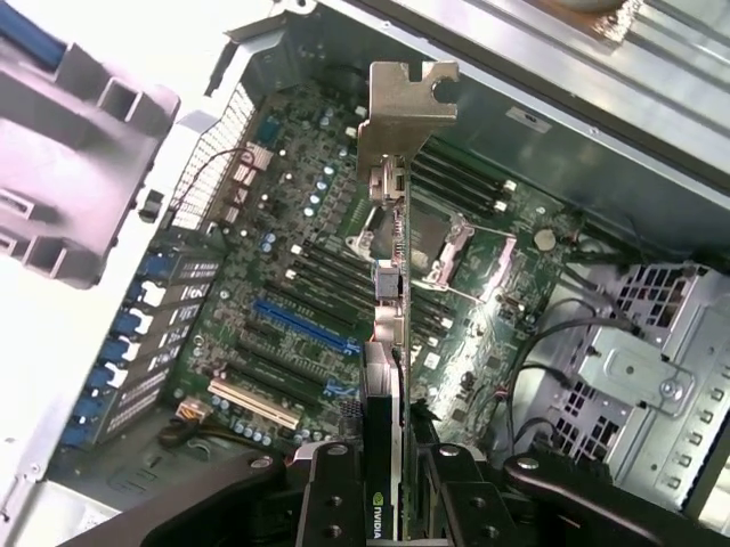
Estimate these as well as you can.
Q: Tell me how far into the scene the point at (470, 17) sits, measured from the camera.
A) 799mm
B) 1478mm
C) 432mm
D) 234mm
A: C
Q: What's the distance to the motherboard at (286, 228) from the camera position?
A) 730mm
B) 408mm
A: B
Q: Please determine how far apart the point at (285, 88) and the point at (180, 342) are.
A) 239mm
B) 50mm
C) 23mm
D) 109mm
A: A
